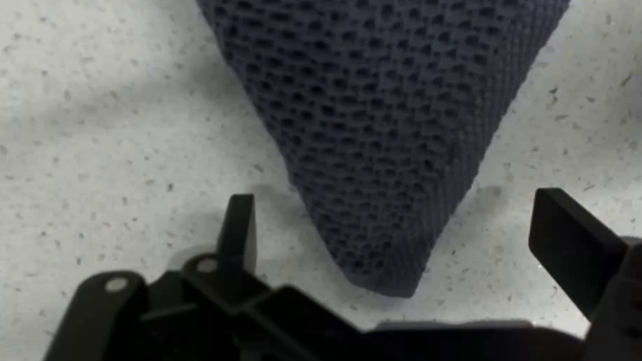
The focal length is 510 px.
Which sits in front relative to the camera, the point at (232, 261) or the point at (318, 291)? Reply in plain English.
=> Of the point at (232, 261) and the point at (318, 291), the one in front from the camera's view is the point at (232, 261).
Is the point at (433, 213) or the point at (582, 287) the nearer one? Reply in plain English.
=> From the camera's viewpoint, the closer of the point at (433, 213) and the point at (582, 287) is the point at (582, 287).
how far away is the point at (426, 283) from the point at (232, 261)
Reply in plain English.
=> A straight line from the point at (232, 261) to the point at (426, 283) would be 0.103 meters long.
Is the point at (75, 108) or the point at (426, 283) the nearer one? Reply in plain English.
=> Of the point at (75, 108) and the point at (426, 283), nearest the camera position is the point at (75, 108).
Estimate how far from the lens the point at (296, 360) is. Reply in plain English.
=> The camera sees the point at (296, 360) at a depth of 0.084 meters.
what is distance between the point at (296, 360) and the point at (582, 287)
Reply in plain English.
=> The direct distance between the point at (296, 360) and the point at (582, 287) works out to 0.089 meters.
